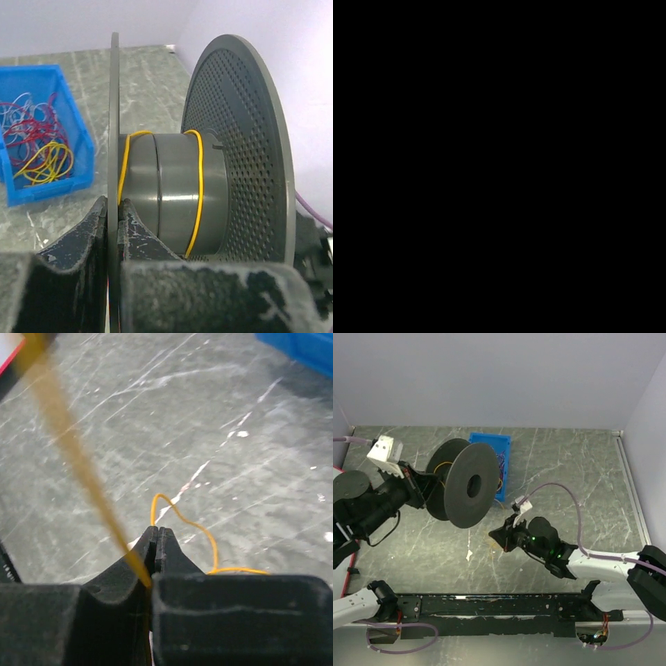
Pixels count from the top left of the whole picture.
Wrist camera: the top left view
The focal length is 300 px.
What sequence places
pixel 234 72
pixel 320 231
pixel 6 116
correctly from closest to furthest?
pixel 234 72 < pixel 320 231 < pixel 6 116

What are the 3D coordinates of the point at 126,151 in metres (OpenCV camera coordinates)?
(-0.022, -0.008, 0.163)

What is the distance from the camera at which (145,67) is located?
87.5 cm

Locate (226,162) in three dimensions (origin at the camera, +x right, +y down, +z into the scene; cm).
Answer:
(3.3, -0.3, 17.3)

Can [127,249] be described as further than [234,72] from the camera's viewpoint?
No

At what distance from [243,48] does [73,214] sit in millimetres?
468

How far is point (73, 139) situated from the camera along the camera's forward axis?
0.55 metres

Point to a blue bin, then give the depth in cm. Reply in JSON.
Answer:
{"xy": [51, 190], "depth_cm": 49.6}

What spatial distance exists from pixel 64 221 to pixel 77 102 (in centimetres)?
30.0

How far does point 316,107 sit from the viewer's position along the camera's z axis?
2.487 feet

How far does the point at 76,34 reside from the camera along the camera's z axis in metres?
0.75

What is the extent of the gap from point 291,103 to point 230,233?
0.72 metres

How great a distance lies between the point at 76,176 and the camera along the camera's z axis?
0.56 m

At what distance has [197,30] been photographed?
940 mm

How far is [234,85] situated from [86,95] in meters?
0.61

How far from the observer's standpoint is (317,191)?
2.679 ft

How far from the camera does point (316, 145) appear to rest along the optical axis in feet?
2.58

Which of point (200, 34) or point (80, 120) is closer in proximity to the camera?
point (80, 120)
